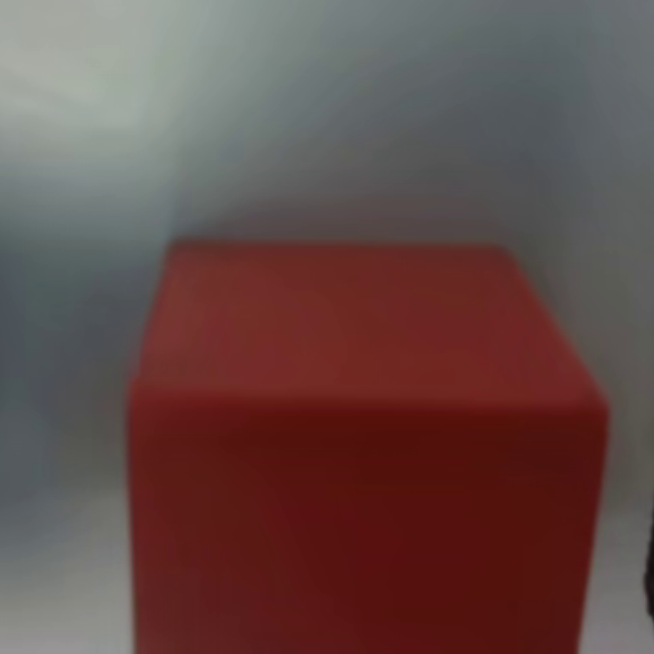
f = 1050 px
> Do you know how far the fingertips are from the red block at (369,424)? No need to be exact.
4 centimetres
